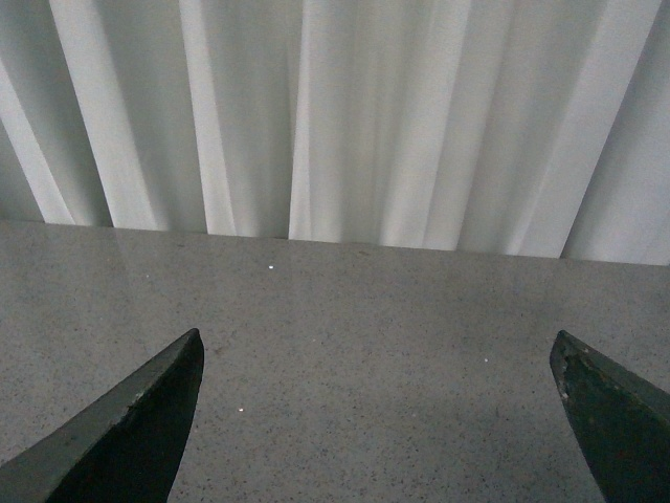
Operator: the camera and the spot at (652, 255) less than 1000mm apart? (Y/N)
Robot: Y.
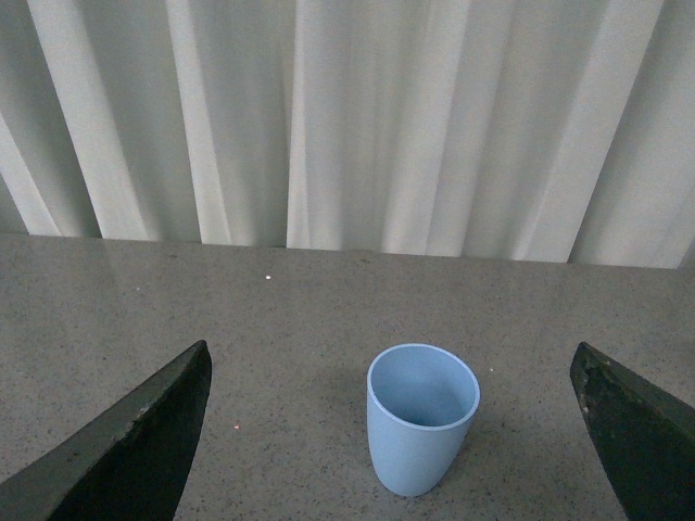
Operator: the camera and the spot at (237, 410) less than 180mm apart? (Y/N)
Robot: N.
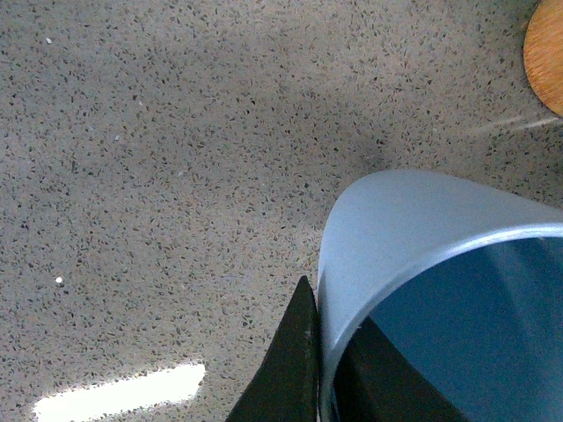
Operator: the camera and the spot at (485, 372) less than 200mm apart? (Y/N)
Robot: Y.
